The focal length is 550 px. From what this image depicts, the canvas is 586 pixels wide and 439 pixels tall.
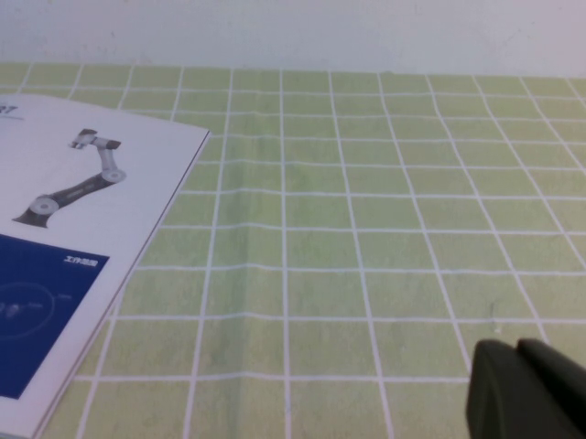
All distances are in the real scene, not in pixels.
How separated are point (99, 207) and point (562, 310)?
299 mm

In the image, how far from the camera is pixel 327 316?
31.4 centimetres

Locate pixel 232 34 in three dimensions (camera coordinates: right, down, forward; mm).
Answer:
(-56, -187, 527)

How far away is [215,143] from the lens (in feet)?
1.48

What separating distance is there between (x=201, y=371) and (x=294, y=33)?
36.0 centimetres

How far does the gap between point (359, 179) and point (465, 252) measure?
0.10m

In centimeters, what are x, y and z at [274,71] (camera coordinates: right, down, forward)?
(-1.7, -15.8, 54.9)

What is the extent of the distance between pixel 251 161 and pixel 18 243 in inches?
6.82

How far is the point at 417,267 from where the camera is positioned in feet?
1.15

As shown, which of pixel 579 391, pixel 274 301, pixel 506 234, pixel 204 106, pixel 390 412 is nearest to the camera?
pixel 579 391

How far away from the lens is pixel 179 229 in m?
0.37

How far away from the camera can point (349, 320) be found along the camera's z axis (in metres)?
0.31

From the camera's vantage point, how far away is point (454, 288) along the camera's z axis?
33.7cm

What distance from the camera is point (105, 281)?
0.33 m

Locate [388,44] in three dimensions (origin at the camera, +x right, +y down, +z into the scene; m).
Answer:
(0.093, -0.180, 0.536)

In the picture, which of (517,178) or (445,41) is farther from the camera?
(445,41)

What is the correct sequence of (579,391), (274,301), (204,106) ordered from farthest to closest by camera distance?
(204,106), (274,301), (579,391)

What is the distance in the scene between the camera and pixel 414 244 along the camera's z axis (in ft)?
1.20

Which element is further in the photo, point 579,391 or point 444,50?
point 444,50

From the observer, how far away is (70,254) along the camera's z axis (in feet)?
1.12

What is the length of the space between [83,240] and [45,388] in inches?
4.23

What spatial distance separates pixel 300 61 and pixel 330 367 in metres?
0.35

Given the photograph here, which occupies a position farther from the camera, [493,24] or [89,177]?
[493,24]
